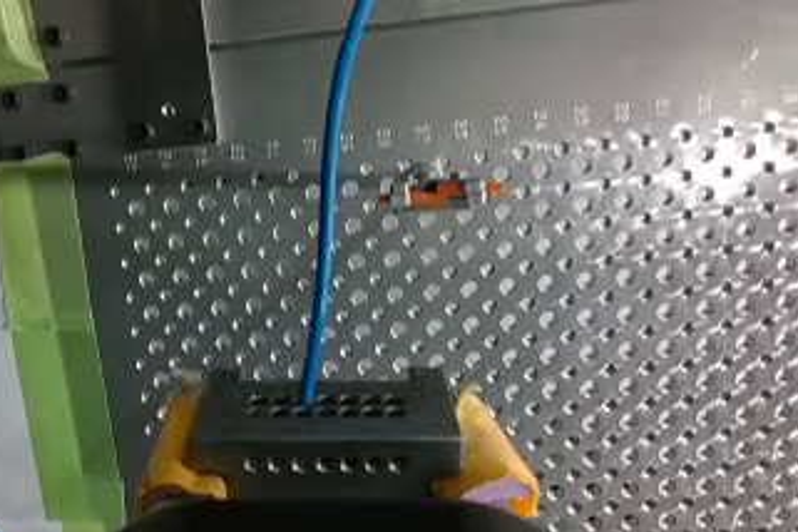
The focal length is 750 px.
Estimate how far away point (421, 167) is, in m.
0.397
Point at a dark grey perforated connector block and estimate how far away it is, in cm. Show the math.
Pixel: (331, 416)
Opposite edges: (192, 433), (458, 433)
Size in pixels = 458 − 192 = 266 px
Real size ≈ 4.1 cm
Distance = focal length × real size ÷ size in pixels = 750 × 4.1 ÷ 266 = 11.6 cm
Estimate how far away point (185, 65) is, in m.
0.395
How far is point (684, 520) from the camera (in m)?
0.420
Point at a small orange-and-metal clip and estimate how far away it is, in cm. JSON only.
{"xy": [436, 192], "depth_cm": 24.6}
